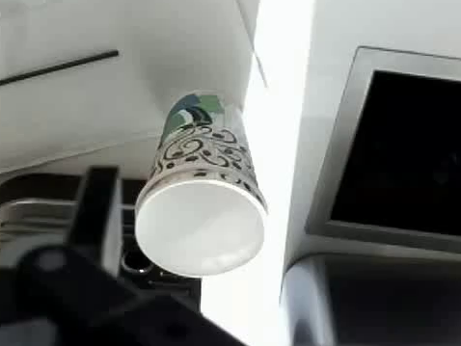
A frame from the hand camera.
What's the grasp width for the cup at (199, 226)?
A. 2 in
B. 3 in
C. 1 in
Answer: B
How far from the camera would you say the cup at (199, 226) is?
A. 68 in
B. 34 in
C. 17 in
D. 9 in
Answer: C
